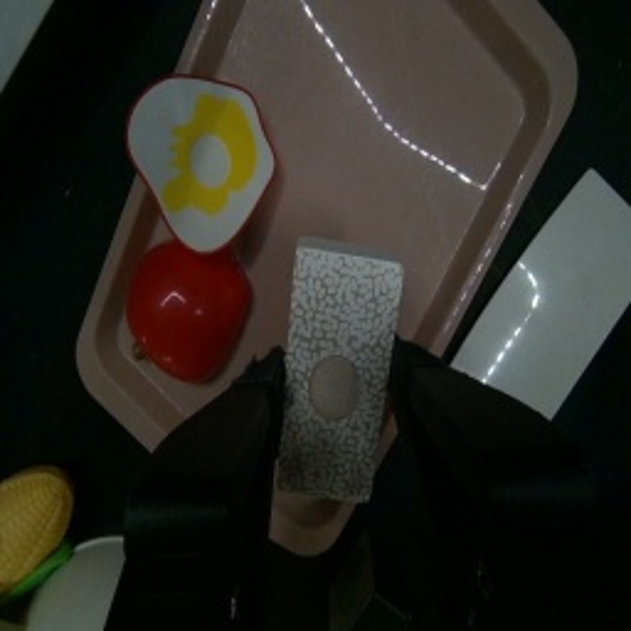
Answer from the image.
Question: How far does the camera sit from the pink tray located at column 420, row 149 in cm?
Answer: 19.8

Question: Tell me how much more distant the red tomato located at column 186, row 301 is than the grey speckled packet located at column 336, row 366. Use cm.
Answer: 5.2

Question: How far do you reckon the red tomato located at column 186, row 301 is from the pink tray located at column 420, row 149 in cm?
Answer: 12.9

